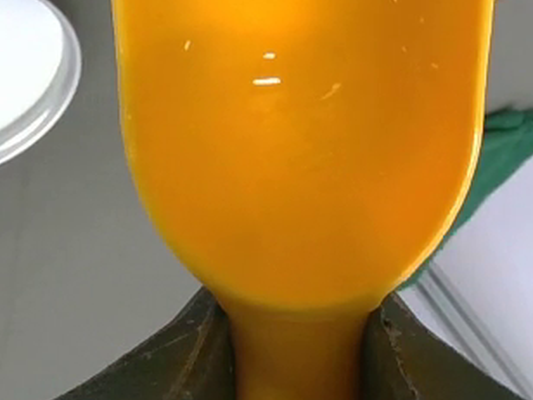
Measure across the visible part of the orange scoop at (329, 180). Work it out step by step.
Actual size ≈ 5.5 cm
Endpoints: (135, 180), (468, 180)
Size in pixels = 468 - 135 = 333 px
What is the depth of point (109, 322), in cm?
42.9
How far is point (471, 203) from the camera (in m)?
0.64
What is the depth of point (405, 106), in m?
0.10
